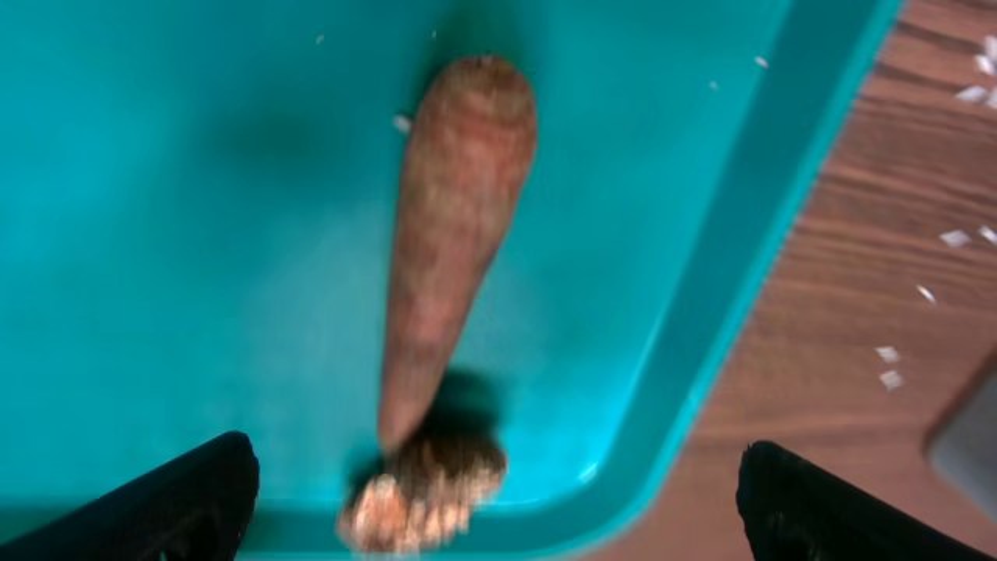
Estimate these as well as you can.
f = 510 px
Q: What lateral correction lines the TCP up with the carrot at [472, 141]?
A: 4 millimeters to the left
Q: If the end effector should aim straight at the brown lumpy food scrap at [407, 515], what in-plane move is needed?
A: 28 millimeters to the left; 62 millimeters down
Q: What is the forward (approach-axis) distance from the jaw tips to the teal tray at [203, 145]?
A: 48 millimeters
Q: What is the two-direction offset between the gripper axis and the teal tray?
A: 68 millimeters to the left; 49 millimeters up
